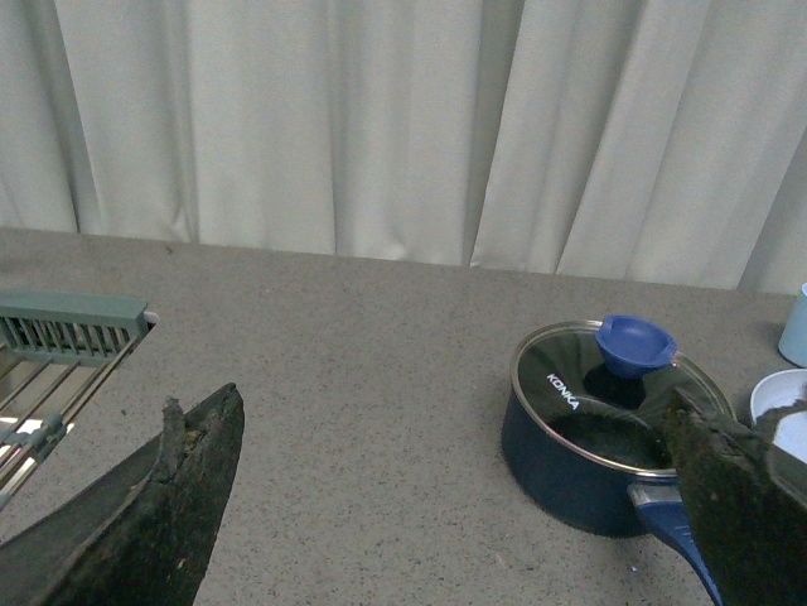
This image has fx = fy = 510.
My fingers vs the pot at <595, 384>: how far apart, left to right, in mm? 141mm to the right
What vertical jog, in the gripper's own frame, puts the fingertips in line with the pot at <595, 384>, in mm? 174mm down
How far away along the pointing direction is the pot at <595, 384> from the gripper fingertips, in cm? approximately 23.0cm
